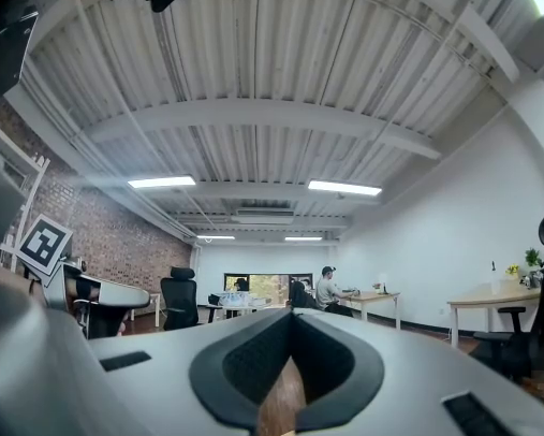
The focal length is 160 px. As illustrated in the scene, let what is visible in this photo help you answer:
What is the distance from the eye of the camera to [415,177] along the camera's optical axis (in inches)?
79.64

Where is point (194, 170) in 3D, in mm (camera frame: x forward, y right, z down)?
(2708, -1359, -834)

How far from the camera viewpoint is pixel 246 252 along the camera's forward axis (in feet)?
16.519

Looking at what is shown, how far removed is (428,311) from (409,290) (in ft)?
1.709

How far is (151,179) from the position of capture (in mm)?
1977

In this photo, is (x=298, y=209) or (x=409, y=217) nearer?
(x=409, y=217)

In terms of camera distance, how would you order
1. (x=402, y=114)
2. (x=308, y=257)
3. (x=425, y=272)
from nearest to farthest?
(x=402, y=114)
(x=425, y=272)
(x=308, y=257)

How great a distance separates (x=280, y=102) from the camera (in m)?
1.546

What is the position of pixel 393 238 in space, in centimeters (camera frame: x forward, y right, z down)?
(259.6, 233.9, 39.1)

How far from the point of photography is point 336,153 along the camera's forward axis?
2238 millimetres

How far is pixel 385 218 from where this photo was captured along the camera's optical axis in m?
2.852

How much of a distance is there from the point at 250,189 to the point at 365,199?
7.576 ft

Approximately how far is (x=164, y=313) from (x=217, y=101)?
4.643 metres

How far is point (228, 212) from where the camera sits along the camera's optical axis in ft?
13.814

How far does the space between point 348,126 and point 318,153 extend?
0.767 metres

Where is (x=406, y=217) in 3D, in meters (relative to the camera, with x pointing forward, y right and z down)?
(2.306, 2.376, -0.036)

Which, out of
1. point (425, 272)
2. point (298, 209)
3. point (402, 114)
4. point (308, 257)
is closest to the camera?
point (402, 114)

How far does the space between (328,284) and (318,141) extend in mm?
2193

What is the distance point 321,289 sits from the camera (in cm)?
239.9

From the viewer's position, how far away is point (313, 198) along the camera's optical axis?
298.8 centimetres

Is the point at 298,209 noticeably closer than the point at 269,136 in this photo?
No

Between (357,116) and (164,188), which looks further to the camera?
(164,188)

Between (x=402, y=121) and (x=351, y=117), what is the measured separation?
2.561 feet
